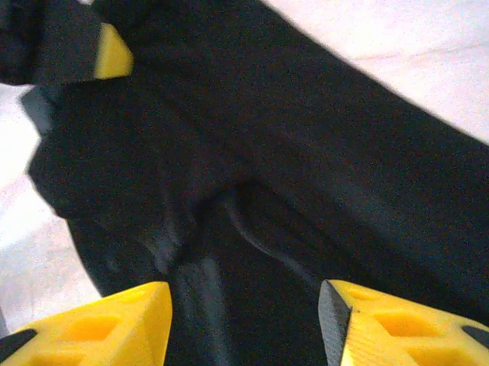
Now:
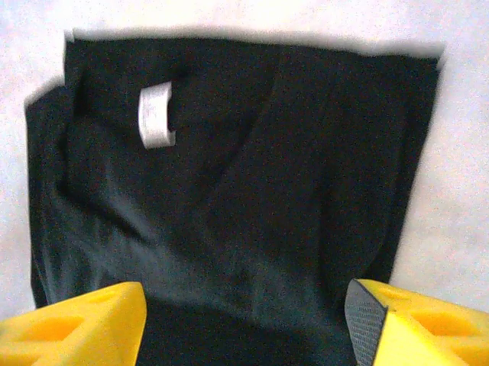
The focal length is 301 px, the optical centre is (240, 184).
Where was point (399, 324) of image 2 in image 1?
on the gripper
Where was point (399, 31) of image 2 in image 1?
out of view
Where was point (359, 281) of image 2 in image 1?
on the gripper
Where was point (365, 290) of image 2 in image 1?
on the gripper
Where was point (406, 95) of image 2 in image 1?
out of view
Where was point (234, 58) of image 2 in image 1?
out of view
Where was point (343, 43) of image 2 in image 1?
out of view
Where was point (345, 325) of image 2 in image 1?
on the gripper
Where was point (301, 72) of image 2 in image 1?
out of view
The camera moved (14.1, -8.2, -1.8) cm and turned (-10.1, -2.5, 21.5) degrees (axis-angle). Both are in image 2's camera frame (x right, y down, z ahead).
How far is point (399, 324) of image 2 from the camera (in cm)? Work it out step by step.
Same point in image 1: it moves with the camera, so can't triangulate
Depth by eye ≈ 6.4 cm
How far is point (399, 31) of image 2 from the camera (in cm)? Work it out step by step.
Same point in image 1: out of view, so can't triangulate
Depth by eye ≈ 13.4 cm
